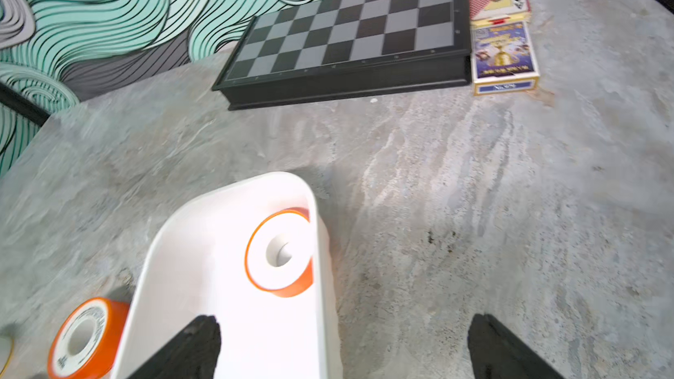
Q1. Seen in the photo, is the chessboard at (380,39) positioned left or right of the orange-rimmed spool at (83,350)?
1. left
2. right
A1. 2

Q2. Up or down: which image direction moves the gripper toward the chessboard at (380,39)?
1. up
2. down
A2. 1

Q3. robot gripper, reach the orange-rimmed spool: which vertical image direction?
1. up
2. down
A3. 2

